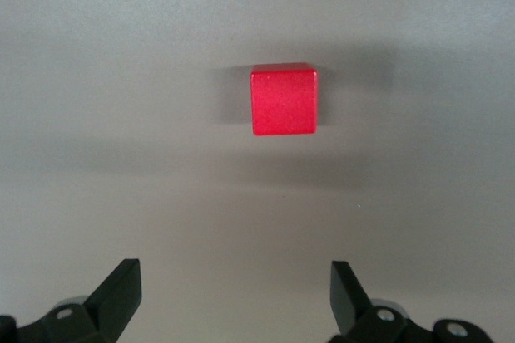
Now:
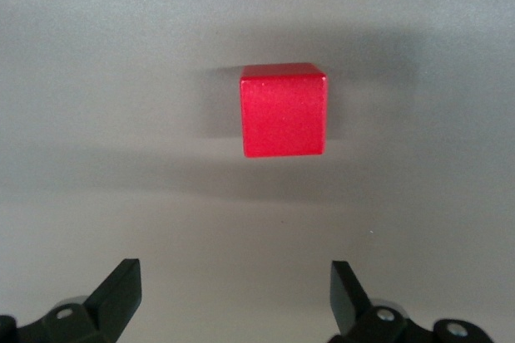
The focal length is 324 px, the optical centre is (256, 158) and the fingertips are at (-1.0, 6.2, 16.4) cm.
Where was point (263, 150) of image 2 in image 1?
[268, 130]
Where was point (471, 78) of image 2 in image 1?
[437, 75]
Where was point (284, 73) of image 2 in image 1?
[285, 69]
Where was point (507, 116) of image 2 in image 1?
[468, 107]
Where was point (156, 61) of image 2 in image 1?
[183, 60]
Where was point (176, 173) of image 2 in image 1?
[191, 157]
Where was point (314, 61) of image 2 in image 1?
[309, 61]
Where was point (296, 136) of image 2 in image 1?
[294, 118]
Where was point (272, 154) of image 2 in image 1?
[275, 133]
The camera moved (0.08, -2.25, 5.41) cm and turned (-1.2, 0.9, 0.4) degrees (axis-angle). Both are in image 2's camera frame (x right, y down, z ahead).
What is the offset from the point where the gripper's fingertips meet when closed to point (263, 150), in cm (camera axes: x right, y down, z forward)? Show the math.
Same point in image 1: (268, 130)
Lens distortion: small
Without the rotation = (268, 130) rotated by (1.2, -0.9, -0.4) degrees = (263, 123)
Shift in y = 123 - 150 = -27 px
Pixels from centre = 123 - 158 = -35 px
Depth = (focal length · move down - pixels from centre · move ahead) / shift = (324 · (-2.25) - (-35) · 5.41) / (-27) = (-729 - (-189.35)) / (-27) = -539.65 / (-27) = 20.0 cm
Right of the camera = (x - centre x) · depth / focal length = (263 - 256) · 20.0 / 324 = 0.4 cm
Down from the camera = (y - centre y) · depth / focal length = (150 - 158) · 20.0 / 324 = -0.5 cm
Offset = (right, down, depth) - fingertips = (0.4, -0.5, 20.0) - (-1.0, 6.2, 16.4) = (1.4, -6.7, 3.6) cm
Between the fingers? no
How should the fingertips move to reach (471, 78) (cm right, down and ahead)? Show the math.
Same point in image 1: (437, 75)
Lens distortion: small
Without the rotation = (437, 75) rotated by (1.2, -0.9, -0.4) degrees = (431, 67)
Shift in x = 431 - 471 = -40 px
Pixels from centre = 431 - 256 = 175 px
Depth = (focal length · move right - pixels from centre · move ahead) / shift = (324 · 0.08 - 175 · 5.41) / (-40) = (25.92 - 946.75) / (-40) = -920.83 / (-40) = 23.0 cm
Right of the camera ≈ 15.5 cm
Down from the camera ≈ -5.8 cm
Offset = (right, down, depth) - fingertips = (15.5, -5.8, 23.0) - (-1.0, 6.2, 16.4) = (16.5, -12.0, 6.6) cm
Between the fingers? no
